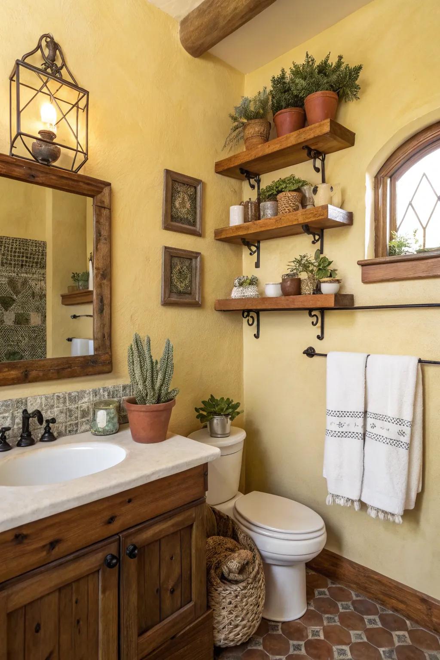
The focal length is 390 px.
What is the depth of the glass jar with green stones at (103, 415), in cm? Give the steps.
Edge pixels: (105, 400), (105, 435)
Physical span ≈ 14.0 cm
Span in the image = 435 − 400 = 35 px
Distance = focal length × physical span / span in the image = 390 × 14.0 / 35 = 156.0 cm
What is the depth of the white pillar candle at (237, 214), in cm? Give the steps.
Edge pixels: (237, 204), (237, 225)
Physical span ≈ 11.2 cm
Span in the image = 225 − 204 = 21 px
Distance = focal length × physical span / span in the image = 390 × 11.2 / 21 = 208.0 cm
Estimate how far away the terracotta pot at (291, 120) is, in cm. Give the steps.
Edge pixels: (274, 124), (305, 117)
Physical span ≈ 15.2 cm
Span in the image = √((305 − 274)² + (124 − 117)²) = 32 px
Distance = focal length × physical span / span in the image = 390 × 15.2 / 32 = 185.2 cm
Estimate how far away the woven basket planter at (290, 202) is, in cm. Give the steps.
Edge pixels: (276, 199), (301, 199)
Physical span ≈ 12.0 cm
Span in the image = 301 − 276 = 25 px
Distance = focal length × physical span / span in the image = 390 × 12.0 / 25 = 187.2 cm
